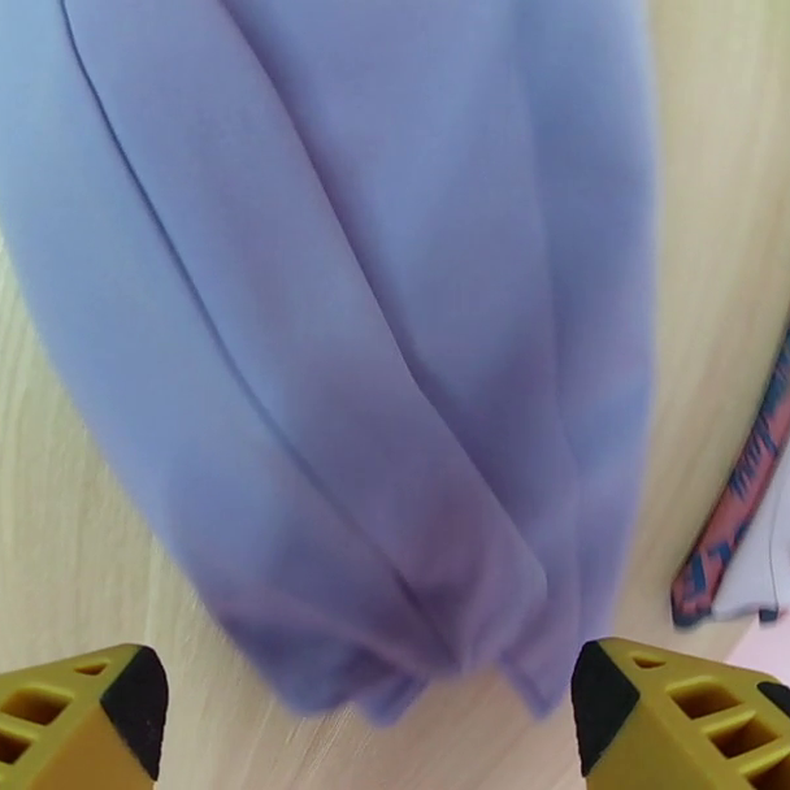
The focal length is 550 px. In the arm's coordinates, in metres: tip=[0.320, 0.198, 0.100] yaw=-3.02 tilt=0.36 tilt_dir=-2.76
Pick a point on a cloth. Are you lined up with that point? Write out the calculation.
Cloth: pixel (695, 585)
Spot straight below the gripper: (315, 559)
Gap right in the picture ≈ 0.221 m
Gap up in the picture ≈ -0.112 m
Picture right, in the arm's axes = (cos(yaw), sin(yaw)) = (cos(-3.02), sin(-3.02)) = (-0.993, -0.121)
Picture up, in the arm's axes = (-sin(yaw), cos(yaw)) = (0.121, -0.993)
Move = gap right * picture right + gap up * picture up = 0.221 * (-0.993, -0.121) + (-0.112) * (0.121, -0.993) = (-0.233, 0.084) m
New position = tip + move = (0.320, 0.198) + (-0.233, 0.084) = (0.087, 0.282) m
Distance to move = sqrt((-0.233)^2 + 0.084^2) = 0.248 m
Lined up (within 0.02 m)? 0.248 >= 0.02, so no
